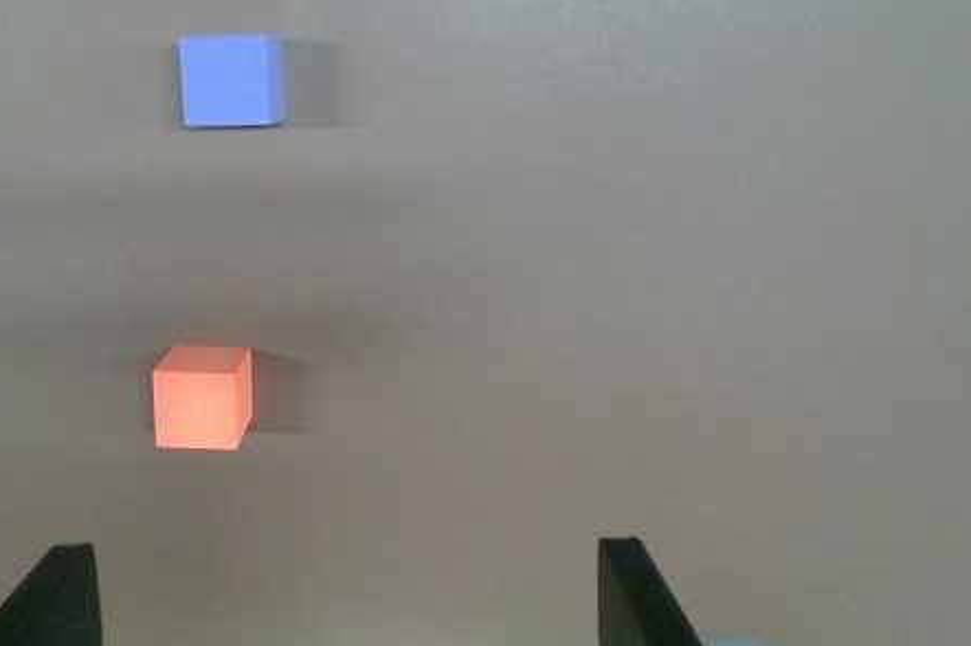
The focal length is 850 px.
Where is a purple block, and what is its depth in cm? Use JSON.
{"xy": [231, 82], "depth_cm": 56.9}
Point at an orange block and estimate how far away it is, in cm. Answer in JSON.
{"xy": [203, 396], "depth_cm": 62.7}
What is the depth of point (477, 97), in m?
0.62
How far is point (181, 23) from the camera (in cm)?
62.2
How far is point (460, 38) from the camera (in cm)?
61.5
